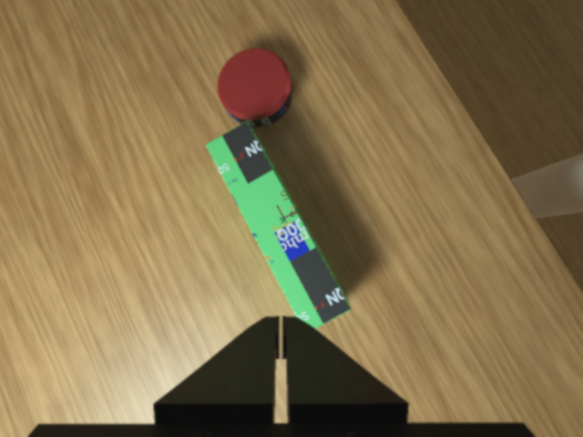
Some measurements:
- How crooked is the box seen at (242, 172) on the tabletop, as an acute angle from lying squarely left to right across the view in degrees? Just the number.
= 61
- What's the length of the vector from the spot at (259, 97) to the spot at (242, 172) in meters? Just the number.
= 0.098
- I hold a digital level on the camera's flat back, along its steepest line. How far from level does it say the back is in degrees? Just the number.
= 7
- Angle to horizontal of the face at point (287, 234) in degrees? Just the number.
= 0
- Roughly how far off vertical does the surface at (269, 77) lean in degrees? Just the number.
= 90
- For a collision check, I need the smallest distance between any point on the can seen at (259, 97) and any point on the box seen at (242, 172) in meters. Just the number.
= 0.013
